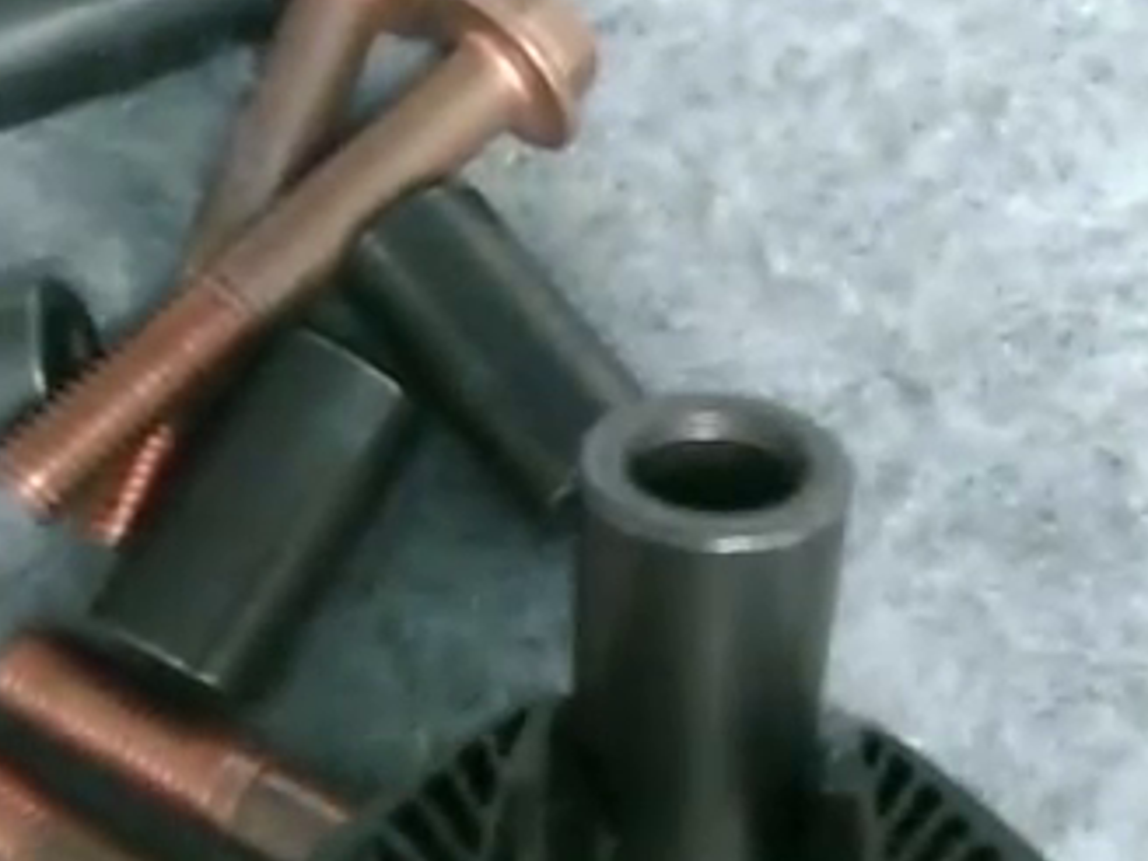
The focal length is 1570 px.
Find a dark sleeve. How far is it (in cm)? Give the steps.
Location: (708, 614)
Opposite edges: (576, 650), (828, 658)
Span in the image = √((828 - 576)² + (658 - 650)²) = 252 px
Actual span ≈ 1.8 cm
Depth = focal length × actual span / span in the image = 1570 × 1.8 / 252 = 11.2 cm
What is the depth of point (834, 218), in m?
0.173
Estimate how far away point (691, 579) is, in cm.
10.4
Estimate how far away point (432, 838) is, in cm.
10.6
